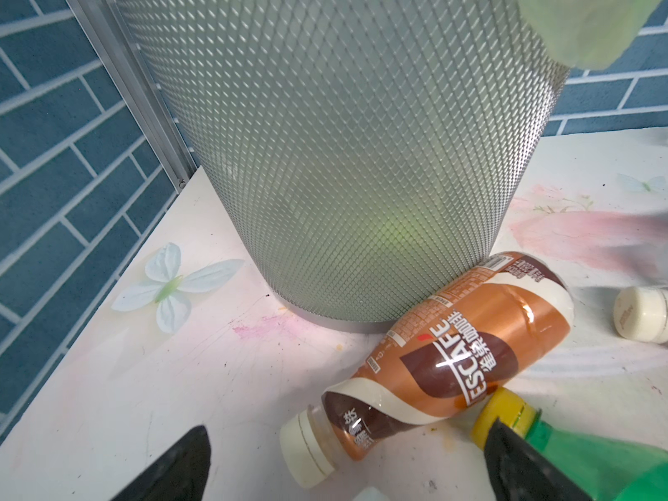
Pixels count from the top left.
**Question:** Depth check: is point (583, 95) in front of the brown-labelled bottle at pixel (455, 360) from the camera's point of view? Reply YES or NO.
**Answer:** NO

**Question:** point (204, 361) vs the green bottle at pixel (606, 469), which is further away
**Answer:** point (204, 361)

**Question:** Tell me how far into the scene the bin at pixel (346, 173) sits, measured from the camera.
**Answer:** 4.5 inches

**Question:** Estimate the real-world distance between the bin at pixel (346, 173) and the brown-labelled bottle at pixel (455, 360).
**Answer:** 3.7 inches

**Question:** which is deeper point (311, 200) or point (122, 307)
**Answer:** point (122, 307)

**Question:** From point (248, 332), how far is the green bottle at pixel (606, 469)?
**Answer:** 8.6 inches

